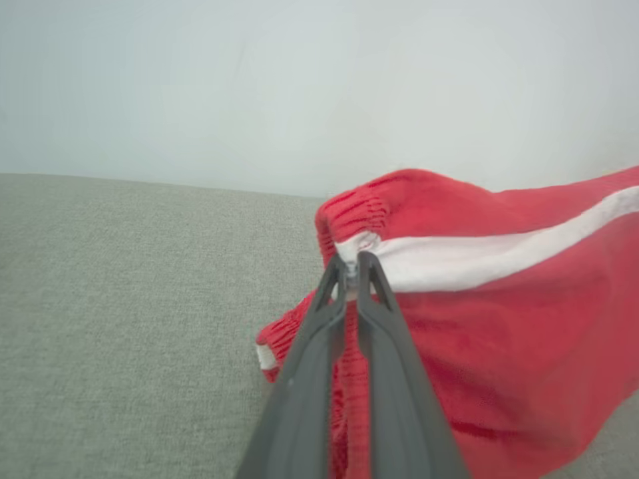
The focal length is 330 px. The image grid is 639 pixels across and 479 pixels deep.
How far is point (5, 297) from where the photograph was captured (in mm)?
210

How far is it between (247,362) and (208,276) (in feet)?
0.274

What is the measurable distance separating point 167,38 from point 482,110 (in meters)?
0.507

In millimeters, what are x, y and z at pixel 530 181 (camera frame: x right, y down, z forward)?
(439, -121, 635)

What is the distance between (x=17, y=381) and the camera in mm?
167

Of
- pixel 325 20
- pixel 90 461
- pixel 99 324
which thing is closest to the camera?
pixel 90 461

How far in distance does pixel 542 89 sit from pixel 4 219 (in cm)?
75.2

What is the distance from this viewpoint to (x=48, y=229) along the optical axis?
0.277 metres

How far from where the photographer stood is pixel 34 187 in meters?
0.341

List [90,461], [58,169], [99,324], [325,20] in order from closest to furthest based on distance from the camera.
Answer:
1. [90,461]
2. [99,324]
3. [325,20]
4. [58,169]

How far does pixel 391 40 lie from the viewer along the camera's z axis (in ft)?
1.600

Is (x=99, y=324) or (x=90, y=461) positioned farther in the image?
(x=99, y=324)

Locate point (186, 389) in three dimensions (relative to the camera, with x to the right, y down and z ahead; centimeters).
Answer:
(-7.2, 8.1, 17.6)

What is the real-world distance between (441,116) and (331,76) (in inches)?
7.99

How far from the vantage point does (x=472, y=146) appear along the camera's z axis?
586mm

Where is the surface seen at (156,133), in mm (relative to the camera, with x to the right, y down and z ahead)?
(-251, -165, 526)

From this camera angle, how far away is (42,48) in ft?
1.495

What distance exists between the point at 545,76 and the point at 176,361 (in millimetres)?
684

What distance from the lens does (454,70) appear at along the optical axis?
516 millimetres

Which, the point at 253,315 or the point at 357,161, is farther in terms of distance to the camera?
the point at 357,161

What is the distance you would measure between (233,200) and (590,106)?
667mm

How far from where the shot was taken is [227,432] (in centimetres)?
16.1
